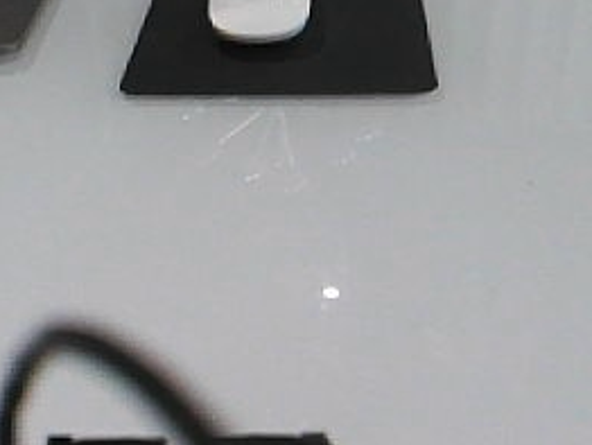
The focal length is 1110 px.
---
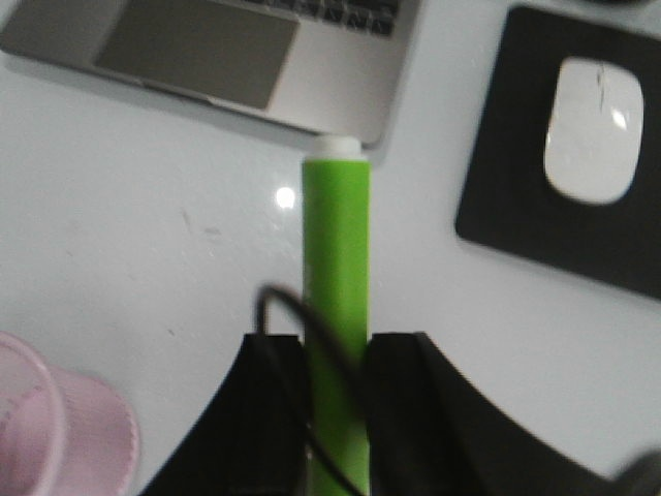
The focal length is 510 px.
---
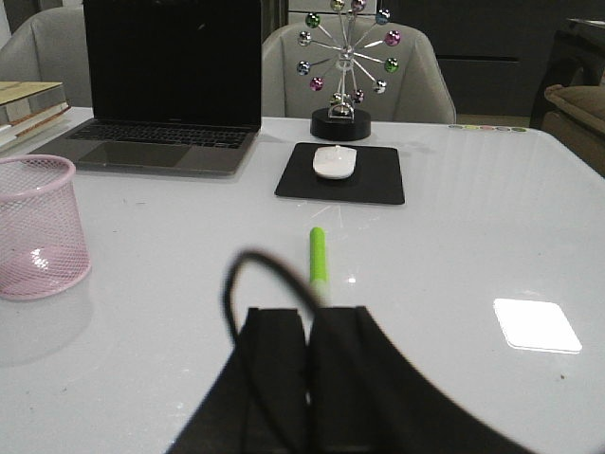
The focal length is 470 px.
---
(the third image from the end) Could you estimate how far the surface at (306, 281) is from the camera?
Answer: Somewhere near 432 millimeters.
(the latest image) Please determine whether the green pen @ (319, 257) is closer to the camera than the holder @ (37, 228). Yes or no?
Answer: No.
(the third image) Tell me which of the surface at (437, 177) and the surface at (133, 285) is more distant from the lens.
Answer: That's the surface at (437, 177).
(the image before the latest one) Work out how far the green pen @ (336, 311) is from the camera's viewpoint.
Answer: About 108 millimeters.
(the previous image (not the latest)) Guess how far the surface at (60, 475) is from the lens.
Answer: It's roughly 202 millimeters from the lens.
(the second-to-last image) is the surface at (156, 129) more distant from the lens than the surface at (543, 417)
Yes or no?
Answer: Yes.
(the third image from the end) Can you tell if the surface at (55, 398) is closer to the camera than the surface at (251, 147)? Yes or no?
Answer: Yes.
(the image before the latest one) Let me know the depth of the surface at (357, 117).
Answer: 366 millimeters or so.
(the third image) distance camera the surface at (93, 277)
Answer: Estimated at 431 millimeters.
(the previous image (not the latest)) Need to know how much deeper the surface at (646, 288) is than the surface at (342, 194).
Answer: It's 215 millimeters deeper.
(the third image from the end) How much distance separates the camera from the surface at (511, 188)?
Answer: I'd estimate 492 millimeters.
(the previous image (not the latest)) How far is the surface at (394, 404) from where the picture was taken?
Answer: Its depth is about 92 millimeters.
